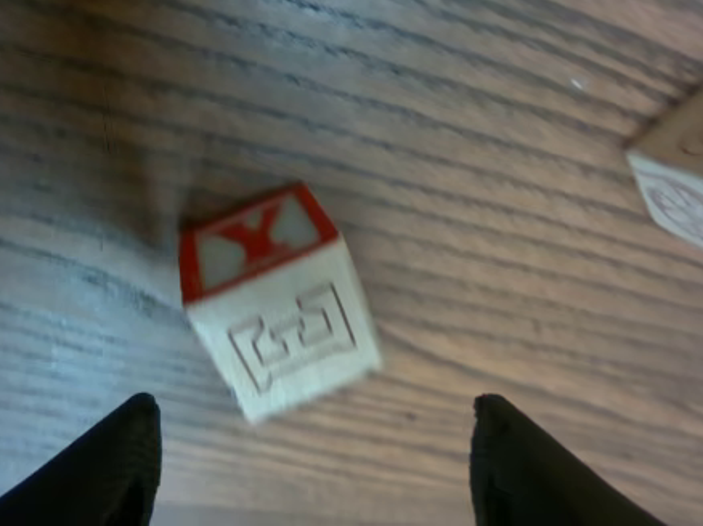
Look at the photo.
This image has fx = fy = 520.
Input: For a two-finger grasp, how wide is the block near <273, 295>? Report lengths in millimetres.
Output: 29 mm
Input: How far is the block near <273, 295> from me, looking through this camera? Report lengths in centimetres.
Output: 8.8 cm
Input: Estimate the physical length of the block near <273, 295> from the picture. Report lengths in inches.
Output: 1.6 in
